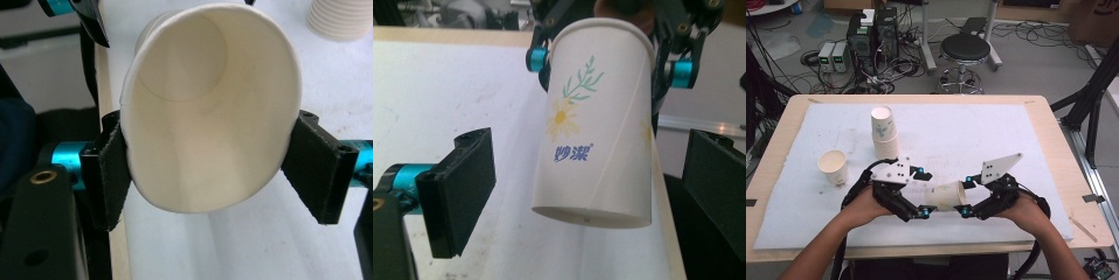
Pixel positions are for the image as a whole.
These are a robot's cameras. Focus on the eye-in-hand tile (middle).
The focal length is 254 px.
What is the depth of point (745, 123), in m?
1.21
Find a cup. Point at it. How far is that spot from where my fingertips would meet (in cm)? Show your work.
Where the fingertips would meet: at (588, 156), depth ≈ 11.4 cm
Cup: at (599, 134), depth ≈ 10.3 cm
Forward = object depth - fingertip depth = 10.3 - 11.4 = -1.1 cm
Right of the fingertips ≈ 0.4 cm
Down from the fingertips ≈ -0.9 cm
Total distance = sqrt(forward^2 + right^2 + down^2) = sqrt((-1.1)^2 + 0.4^2 + (-0.9)^2) = 1.5 cm
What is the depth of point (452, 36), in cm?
50.4
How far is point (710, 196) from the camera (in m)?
0.09
